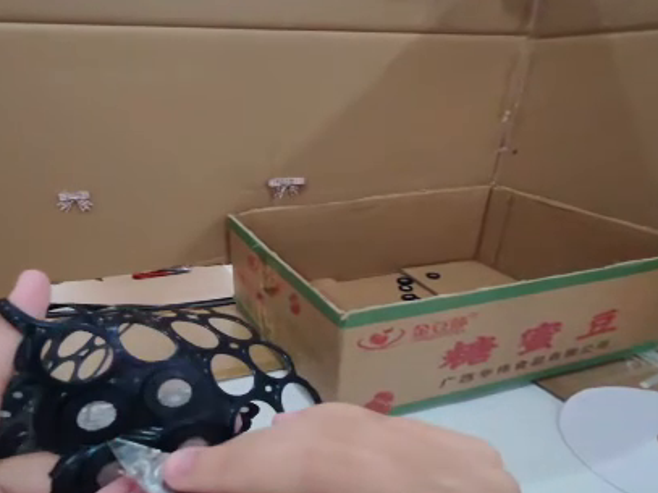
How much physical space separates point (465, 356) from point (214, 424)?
36.9 centimetres

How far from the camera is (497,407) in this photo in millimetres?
535

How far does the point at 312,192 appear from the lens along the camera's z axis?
0.656 metres

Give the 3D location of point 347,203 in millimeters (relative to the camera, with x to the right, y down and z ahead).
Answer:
(20, -74, 682)

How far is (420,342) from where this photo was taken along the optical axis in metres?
0.447

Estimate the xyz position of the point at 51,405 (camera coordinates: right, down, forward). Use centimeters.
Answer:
(-7.5, 5.7, 13.1)

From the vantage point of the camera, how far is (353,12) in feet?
1.833

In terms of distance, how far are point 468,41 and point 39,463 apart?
69.3 centimetres

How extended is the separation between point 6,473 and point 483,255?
771 millimetres

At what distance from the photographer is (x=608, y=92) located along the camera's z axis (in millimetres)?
618

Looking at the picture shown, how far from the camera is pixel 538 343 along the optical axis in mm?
522

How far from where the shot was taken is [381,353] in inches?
17.11

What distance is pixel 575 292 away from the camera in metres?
0.499

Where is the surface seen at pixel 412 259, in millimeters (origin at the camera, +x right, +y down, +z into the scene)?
(116, 26, 773)

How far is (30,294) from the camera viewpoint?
5.40 inches
